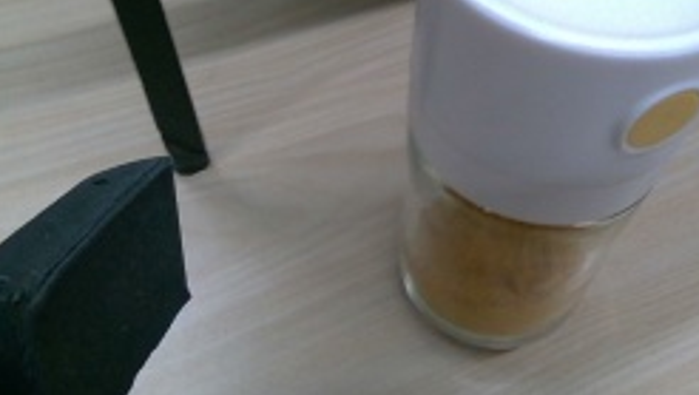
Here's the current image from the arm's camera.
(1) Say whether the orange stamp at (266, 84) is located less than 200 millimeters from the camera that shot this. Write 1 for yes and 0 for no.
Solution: This photo doesn't show any orange stamp.
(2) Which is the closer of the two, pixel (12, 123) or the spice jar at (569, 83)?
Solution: the spice jar at (569, 83)
